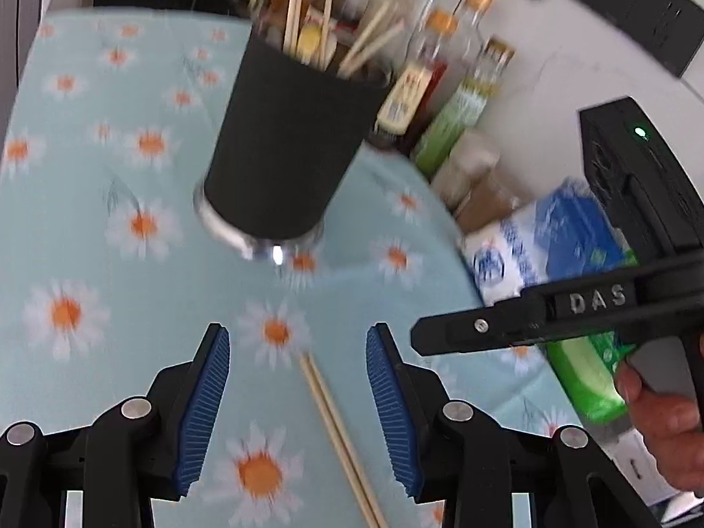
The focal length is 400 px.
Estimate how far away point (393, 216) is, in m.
0.429
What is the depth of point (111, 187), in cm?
31.6
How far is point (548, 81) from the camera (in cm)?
38.8
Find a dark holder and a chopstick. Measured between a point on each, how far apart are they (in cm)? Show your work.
Dark holder: at (294, 125), depth ≈ 24.7 cm
Chopstick: at (345, 449), depth ≈ 23.7 cm
Gap in the image plane ≈ 21.4 cm
Depth gap = 24.7 - 23.7 = 1.0 cm
Total distance = sqrt(gap in the image plane^2 + depth gap^2) = sqrt(21.4^2 + 1.0^2) = 21.4 cm
